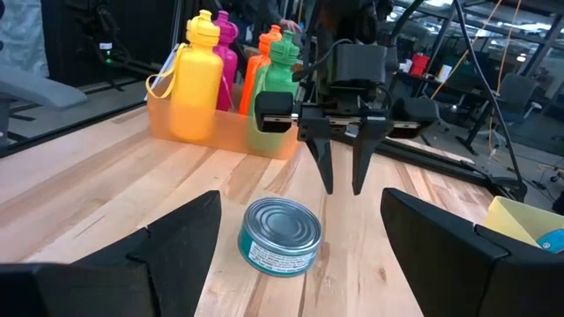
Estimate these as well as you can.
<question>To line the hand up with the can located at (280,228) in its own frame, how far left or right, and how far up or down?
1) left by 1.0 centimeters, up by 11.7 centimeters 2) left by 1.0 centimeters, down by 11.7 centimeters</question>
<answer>2</answer>
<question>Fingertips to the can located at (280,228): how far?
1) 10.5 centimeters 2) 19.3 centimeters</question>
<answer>2</answer>
